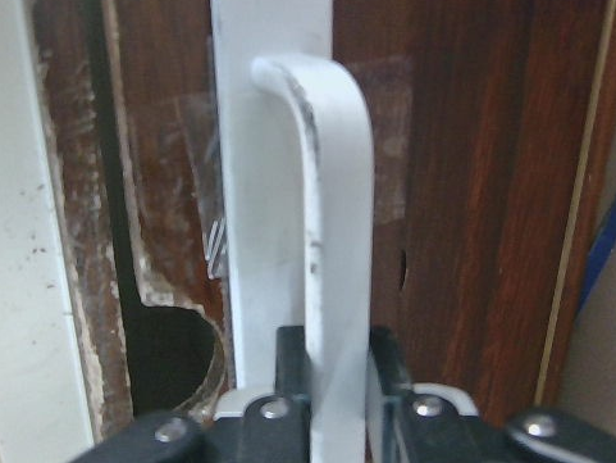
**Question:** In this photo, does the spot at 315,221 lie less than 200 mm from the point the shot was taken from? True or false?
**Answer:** true

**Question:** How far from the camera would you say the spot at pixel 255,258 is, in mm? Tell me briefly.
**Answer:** The depth is 149 mm.

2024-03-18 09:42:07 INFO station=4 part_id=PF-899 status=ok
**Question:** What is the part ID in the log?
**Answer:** The part ID is PF-899.

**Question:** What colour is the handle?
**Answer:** White, with dark scuffs

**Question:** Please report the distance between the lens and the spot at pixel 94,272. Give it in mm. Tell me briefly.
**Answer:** Approximately 165 mm.

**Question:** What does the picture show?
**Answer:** A close-up of a scuffed handle on a worn brown wooden surface with clear tape and a cut-out hole, with dark gripper fingers at the bottom.

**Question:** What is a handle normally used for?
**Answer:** Pulling something open or shut

